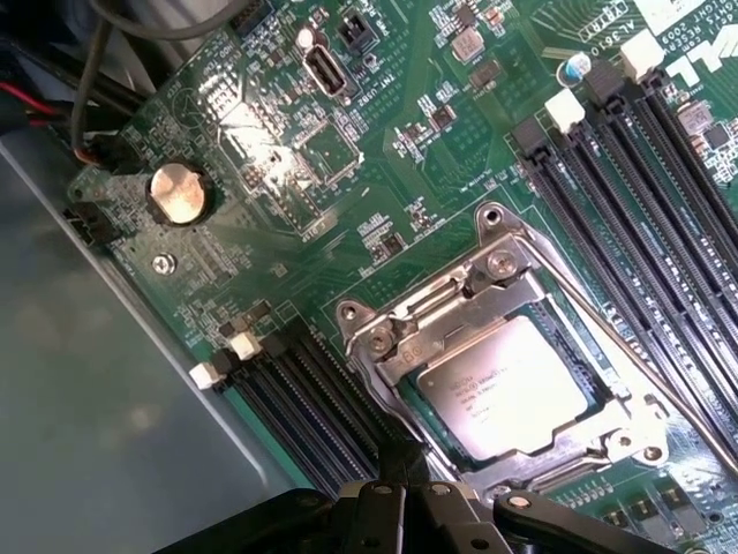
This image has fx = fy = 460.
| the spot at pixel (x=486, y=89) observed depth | 12.9 cm |
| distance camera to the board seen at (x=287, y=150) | 14.5 cm |
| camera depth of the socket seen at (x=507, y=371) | 14.2 cm |
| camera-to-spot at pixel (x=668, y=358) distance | 13.7 cm |
